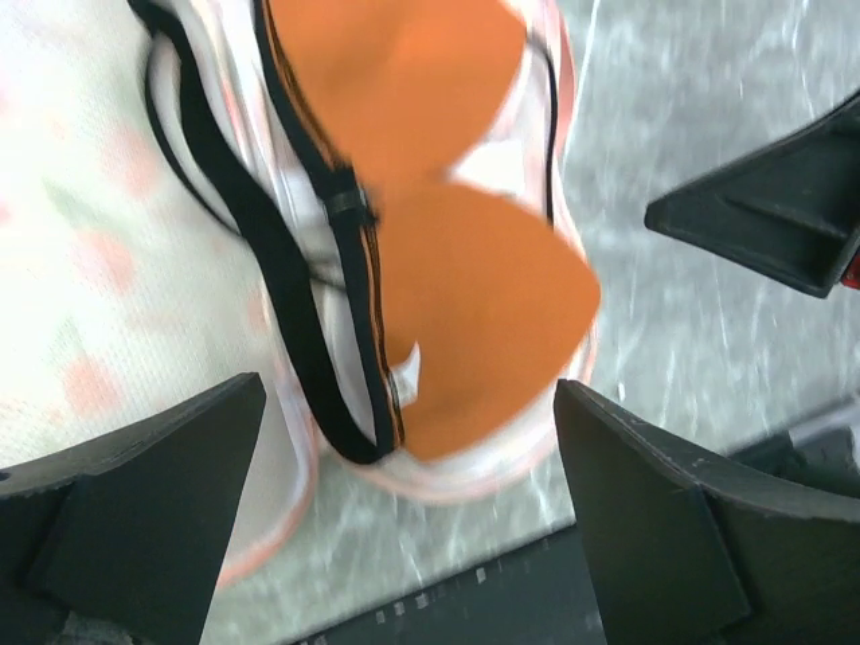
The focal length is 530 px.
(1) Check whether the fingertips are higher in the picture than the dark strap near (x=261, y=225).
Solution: No.
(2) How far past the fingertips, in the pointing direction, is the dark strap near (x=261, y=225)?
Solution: 10.0 cm.
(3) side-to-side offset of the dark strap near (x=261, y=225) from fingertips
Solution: Left by 6.9 cm.
